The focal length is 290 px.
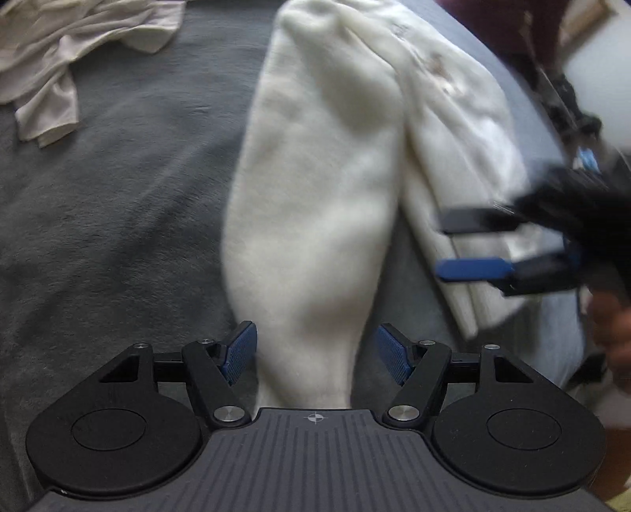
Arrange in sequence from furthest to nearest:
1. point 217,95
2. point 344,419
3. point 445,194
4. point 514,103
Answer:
point 514,103 → point 445,194 → point 217,95 → point 344,419

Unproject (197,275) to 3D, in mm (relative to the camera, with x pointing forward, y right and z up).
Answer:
(168, -72, -10)

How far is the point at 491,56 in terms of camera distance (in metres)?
0.502

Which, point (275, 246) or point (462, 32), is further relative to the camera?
point (462, 32)

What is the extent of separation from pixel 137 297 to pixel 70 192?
0.094 meters

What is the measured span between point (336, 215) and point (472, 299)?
0.150 m

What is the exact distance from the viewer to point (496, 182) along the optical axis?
30.3 centimetres

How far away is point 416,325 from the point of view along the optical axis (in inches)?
8.62

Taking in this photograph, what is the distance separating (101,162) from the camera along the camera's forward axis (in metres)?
0.159

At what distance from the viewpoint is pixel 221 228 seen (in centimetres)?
18.1

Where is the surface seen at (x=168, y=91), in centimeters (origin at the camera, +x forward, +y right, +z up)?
(19.2, -12.2, 13.8)

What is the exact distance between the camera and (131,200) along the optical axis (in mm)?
163

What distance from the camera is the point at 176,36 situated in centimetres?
20.4

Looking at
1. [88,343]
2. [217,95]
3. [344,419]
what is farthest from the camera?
[217,95]

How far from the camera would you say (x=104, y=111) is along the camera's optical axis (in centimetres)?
16.7

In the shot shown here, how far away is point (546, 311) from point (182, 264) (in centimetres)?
40.9

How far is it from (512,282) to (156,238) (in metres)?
0.227

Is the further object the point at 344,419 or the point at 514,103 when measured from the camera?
the point at 514,103

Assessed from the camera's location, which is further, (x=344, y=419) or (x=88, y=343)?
(x=88, y=343)

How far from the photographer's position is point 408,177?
0.805ft

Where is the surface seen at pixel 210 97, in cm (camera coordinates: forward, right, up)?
(20.3, -8.7, 13.2)

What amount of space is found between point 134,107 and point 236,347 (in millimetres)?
204

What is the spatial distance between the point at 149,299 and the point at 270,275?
7.6cm
